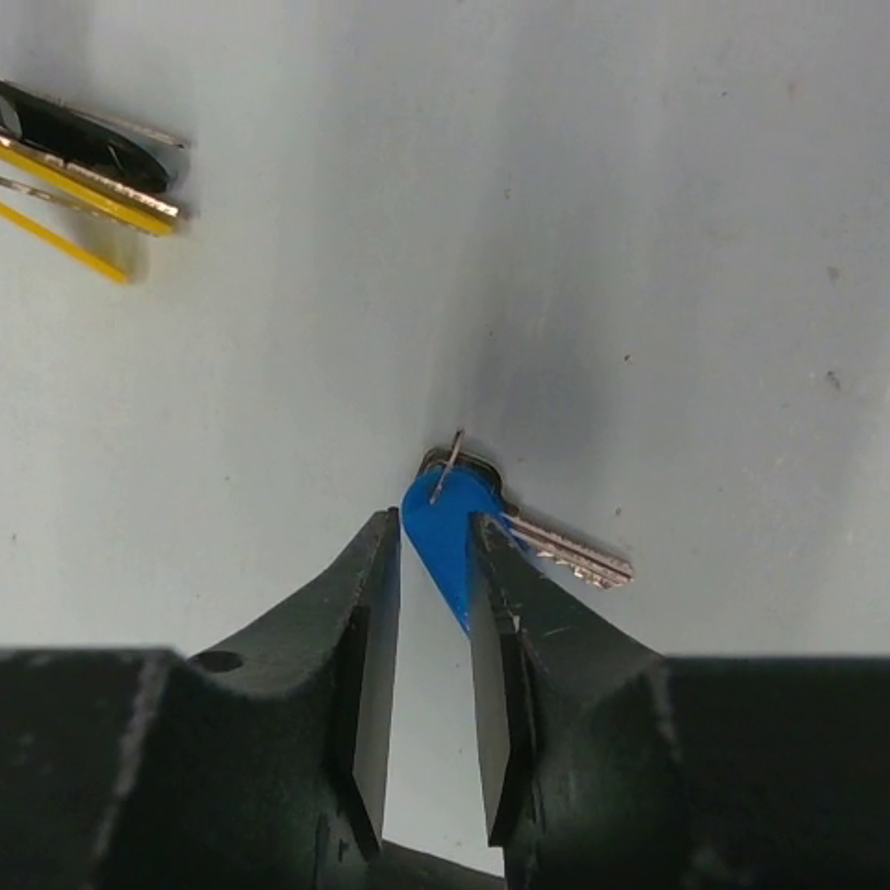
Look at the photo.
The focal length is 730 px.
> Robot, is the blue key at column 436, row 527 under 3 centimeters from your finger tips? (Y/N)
Y
